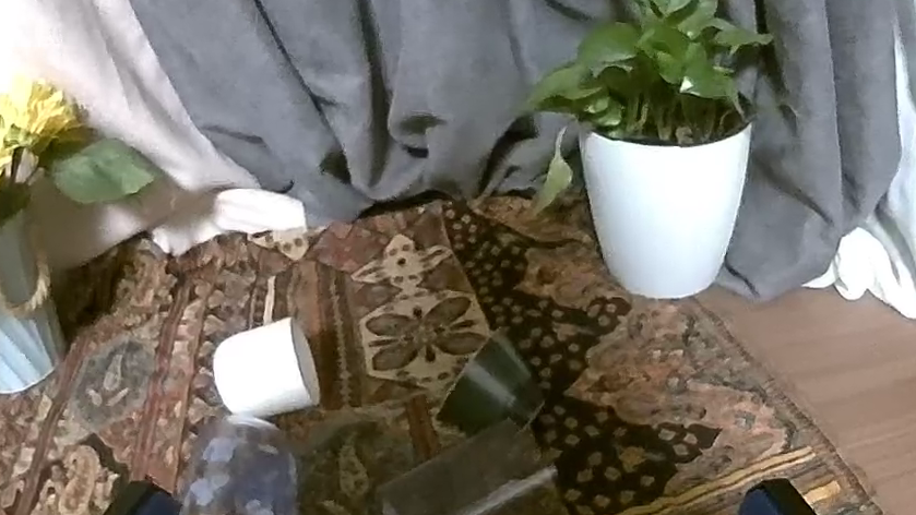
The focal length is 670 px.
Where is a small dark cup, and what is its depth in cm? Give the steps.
Position in the image: (491, 386)
Opposite edges: (461, 432), (525, 363)
Apparent size = √((525 - 461)² + (432 - 363)²) = 94 px
Real size ≈ 6.2 cm
Distance from the camera = focal length · real size / apparent size = 670 · 6.2 / 94 = 44.2 cm
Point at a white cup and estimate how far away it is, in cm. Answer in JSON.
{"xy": [268, 364], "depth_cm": 45.9}
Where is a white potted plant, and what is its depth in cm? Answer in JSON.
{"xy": [666, 210], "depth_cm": 49.1}
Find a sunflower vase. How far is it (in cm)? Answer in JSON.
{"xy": [0, 308], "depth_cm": 49.5}
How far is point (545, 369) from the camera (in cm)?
50.2
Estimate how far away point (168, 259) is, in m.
0.678
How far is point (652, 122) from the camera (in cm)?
48.1
